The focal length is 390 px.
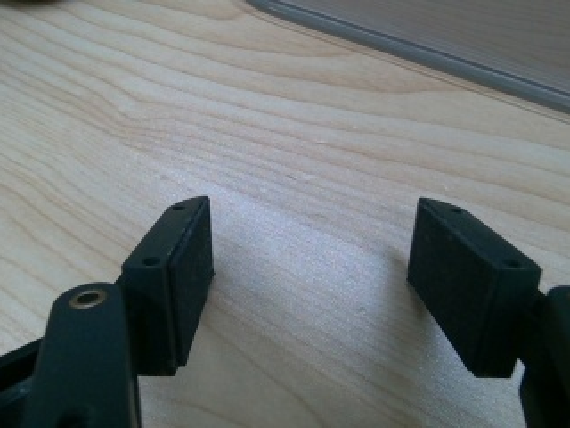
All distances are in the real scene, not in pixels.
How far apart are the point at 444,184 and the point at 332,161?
0.036 metres

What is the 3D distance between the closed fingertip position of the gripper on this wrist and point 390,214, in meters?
0.026

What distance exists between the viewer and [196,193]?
0.121 m

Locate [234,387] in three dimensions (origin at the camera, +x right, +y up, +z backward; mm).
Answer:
(-12, -42, -94)

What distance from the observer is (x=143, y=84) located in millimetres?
144

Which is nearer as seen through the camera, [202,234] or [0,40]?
[202,234]

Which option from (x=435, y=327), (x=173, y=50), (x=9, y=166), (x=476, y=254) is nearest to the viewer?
(x=476, y=254)

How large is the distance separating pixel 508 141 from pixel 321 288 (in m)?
0.085

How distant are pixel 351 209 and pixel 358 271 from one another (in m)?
0.020

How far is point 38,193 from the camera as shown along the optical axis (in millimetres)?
120

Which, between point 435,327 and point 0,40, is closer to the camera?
point 435,327

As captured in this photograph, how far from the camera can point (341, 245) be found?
0.113 meters

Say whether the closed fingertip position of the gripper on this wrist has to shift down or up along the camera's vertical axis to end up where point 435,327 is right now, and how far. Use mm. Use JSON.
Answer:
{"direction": "down", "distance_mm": 23}

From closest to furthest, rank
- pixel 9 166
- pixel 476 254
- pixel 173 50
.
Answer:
1. pixel 476 254
2. pixel 9 166
3. pixel 173 50

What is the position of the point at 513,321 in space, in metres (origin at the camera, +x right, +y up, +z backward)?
(0.040, -0.019, -0.068)

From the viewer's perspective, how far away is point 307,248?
0.113m

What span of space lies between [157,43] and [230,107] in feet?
0.154

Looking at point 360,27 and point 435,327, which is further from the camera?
point 360,27

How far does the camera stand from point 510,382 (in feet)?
0.311

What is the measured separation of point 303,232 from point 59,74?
11.3 centimetres

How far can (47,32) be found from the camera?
0.158 metres

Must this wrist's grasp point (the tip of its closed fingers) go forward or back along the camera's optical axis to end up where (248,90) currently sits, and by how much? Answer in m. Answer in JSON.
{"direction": "forward", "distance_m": 0.030}

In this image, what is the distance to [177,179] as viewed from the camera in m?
0.124

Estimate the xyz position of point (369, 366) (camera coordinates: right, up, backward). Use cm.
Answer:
(2.1, -3.8, -9.7)

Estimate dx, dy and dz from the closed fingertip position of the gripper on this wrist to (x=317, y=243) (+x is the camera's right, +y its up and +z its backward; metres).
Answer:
(0.002, -0.002, -0.001)

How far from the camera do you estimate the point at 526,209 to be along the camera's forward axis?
0.120 meters

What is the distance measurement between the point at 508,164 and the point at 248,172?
8.6 cm
